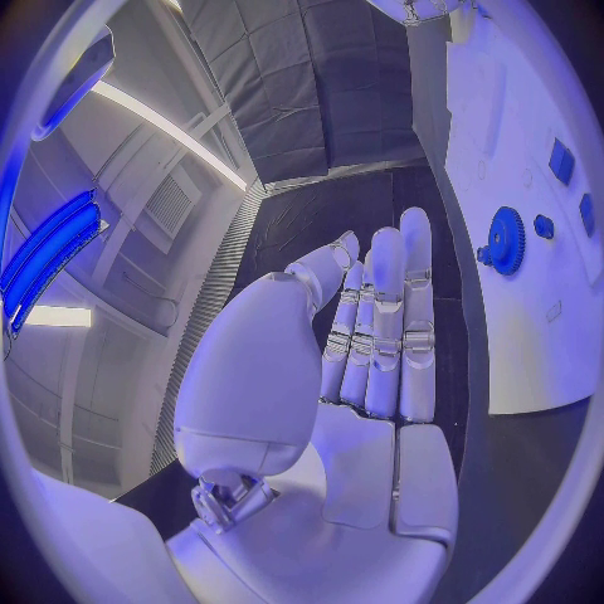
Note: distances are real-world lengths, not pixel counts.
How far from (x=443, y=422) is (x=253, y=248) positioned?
1.280 metres

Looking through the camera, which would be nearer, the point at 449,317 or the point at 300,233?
the point at 449,317

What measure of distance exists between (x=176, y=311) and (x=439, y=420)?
190.1cm

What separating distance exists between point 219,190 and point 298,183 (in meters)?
1.031

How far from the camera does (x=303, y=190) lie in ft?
3.796

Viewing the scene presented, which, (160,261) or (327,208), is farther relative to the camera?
(160,261)

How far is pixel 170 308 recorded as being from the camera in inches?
50.19

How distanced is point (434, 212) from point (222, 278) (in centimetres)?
144.5

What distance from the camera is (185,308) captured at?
1.323m

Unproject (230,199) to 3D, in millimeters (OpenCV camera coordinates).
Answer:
(-827, -940, 1685)

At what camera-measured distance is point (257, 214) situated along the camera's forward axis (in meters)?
1.288

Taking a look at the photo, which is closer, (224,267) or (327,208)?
(327,208)

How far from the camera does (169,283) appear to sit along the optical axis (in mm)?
1288

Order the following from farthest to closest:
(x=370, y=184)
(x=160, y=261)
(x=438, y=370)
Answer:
1. (x=160, y=261)
2. (x=370, y=184)
3. (x=438, y=370)

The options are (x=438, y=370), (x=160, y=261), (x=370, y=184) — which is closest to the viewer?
(x=438, y=370)

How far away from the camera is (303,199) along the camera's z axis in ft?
3.642

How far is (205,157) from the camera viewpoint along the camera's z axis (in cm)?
118.7

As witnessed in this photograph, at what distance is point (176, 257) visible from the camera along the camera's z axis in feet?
4.411

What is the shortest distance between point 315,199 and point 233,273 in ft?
2.337

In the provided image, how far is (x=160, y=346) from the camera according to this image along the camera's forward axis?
1172 millimetres

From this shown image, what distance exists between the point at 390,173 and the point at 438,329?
2.707 ft

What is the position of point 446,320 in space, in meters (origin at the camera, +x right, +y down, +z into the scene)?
(0.598, 0.055, 0.577)

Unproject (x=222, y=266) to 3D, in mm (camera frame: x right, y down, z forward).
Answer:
(-673, -247, 1290)
